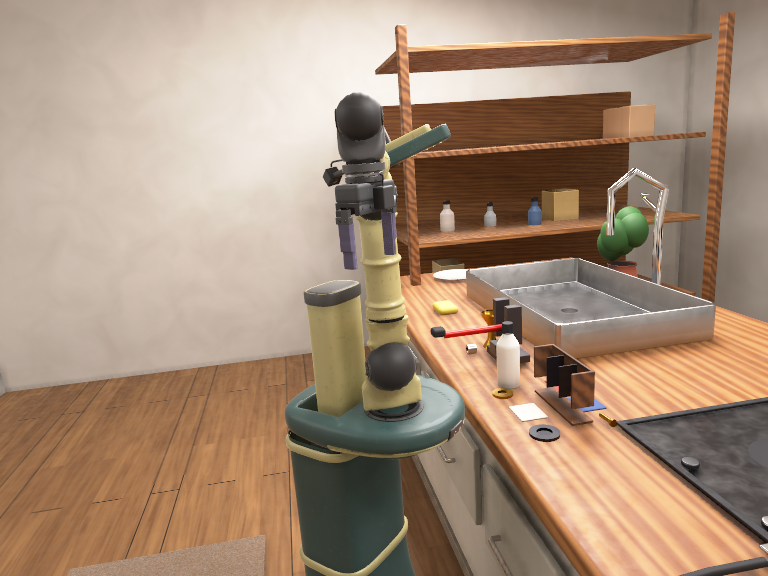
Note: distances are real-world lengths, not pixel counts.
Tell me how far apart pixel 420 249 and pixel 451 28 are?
1.78m

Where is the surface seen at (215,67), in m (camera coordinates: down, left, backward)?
(-1.617, 1.235, -4.081)

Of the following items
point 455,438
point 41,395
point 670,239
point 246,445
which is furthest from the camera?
point 670,239

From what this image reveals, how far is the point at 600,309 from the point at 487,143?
1.94 metres

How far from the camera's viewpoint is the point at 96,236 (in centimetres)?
419.1

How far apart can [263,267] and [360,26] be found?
1.99 meters

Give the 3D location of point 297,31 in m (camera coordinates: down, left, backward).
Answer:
(-1.901, 0.641, -4.126)

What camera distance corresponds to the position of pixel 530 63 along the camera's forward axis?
12.140 ft

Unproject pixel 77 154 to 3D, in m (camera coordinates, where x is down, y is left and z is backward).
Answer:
(-0.970, 2.227, -4.045)

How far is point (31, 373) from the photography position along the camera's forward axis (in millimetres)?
4326

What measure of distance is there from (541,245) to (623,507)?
3242mm

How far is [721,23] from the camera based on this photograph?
3.06 metres

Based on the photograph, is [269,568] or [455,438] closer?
[455,438]

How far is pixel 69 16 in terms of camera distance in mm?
3846

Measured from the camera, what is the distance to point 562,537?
105.8 cm

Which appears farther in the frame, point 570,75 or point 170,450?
point 570,75

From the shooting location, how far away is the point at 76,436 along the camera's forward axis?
3506 millimetres

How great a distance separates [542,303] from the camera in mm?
2510

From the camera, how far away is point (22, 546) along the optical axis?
249.5cm

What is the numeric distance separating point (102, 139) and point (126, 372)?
1.80 m

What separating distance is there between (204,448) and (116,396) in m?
1.25

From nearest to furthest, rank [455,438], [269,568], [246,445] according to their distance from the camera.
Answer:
[455,438]
[269,568]
[246,445]

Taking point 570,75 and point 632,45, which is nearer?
point 632,45
